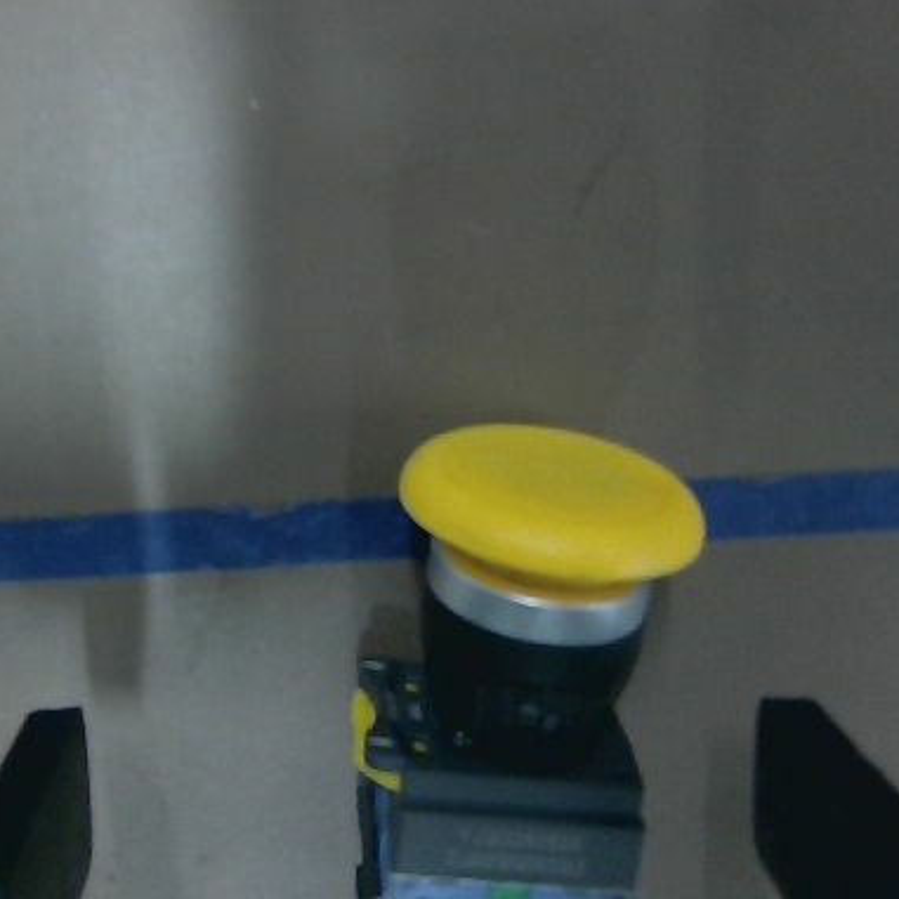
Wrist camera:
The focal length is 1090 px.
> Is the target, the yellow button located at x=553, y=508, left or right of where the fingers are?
Right for the yellow button located at x=553, y=508.
